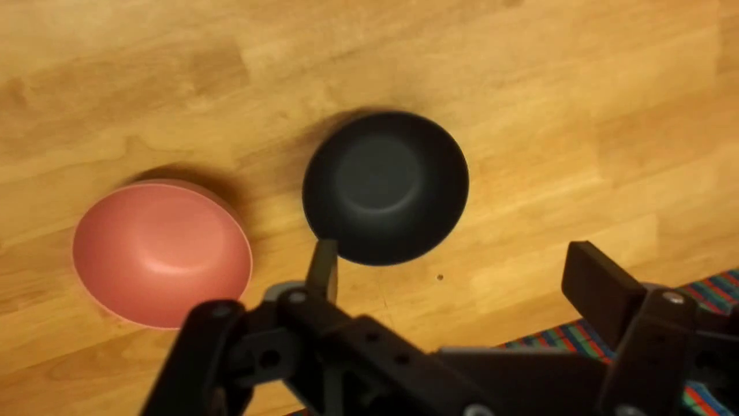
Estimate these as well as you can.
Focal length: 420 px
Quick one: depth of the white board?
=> The camera can't see the white board from here.
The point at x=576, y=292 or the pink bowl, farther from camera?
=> The pink bowl
